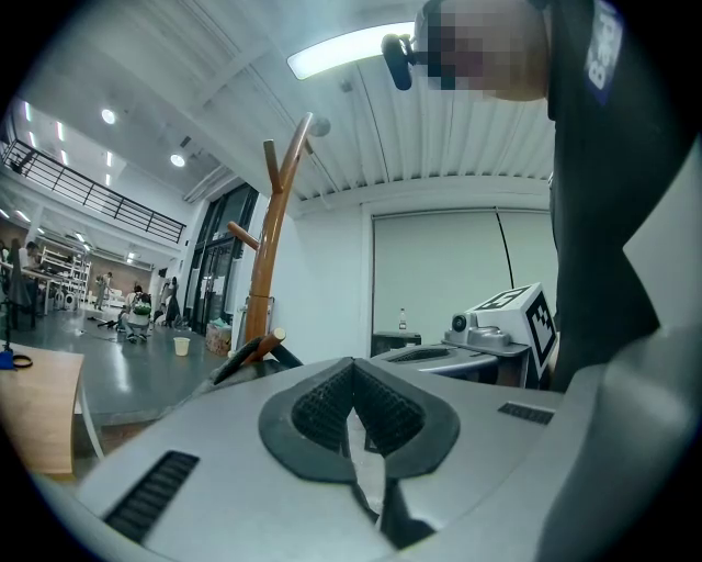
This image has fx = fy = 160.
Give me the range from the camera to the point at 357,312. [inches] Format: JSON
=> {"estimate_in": 75.8}
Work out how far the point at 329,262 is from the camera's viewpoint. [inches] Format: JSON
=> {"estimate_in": 85.0}
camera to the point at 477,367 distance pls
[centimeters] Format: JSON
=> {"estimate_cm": 9.0}
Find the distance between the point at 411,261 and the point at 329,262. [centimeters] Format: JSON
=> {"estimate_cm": 106.0}
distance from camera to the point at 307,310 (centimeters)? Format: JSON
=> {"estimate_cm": 209.3}
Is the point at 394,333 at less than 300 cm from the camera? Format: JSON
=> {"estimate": true}
